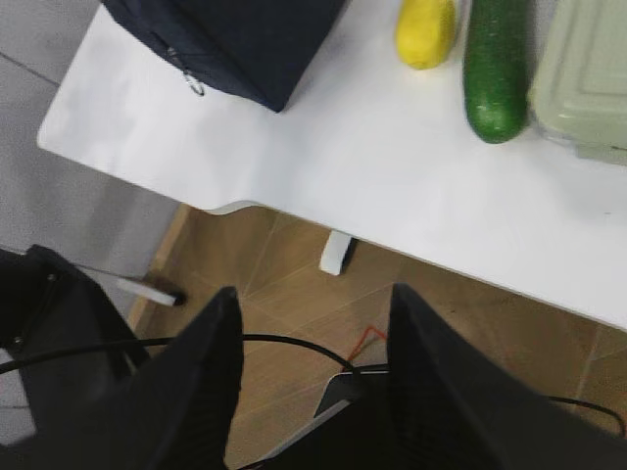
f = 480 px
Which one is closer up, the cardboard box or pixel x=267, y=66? No cardboard box in view, so I can't say.
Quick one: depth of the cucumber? 326 mm
